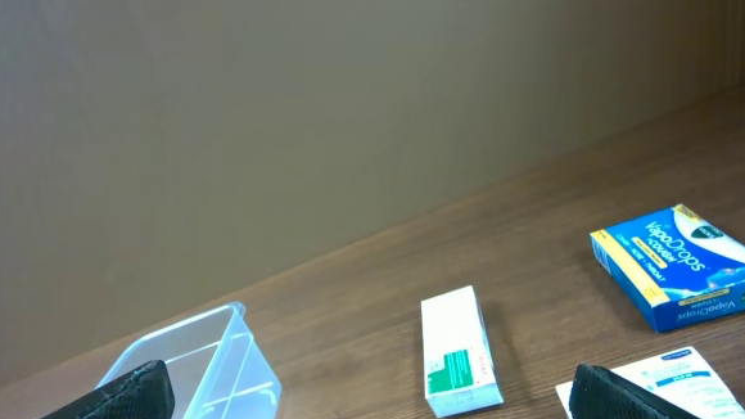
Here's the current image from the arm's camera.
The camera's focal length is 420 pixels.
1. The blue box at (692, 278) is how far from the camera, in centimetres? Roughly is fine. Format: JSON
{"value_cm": 29}
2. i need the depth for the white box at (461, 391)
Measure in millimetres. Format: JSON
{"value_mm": 292}
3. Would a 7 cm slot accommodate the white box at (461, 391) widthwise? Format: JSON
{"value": true}
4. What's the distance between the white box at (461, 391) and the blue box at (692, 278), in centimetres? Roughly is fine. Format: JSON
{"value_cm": 18}
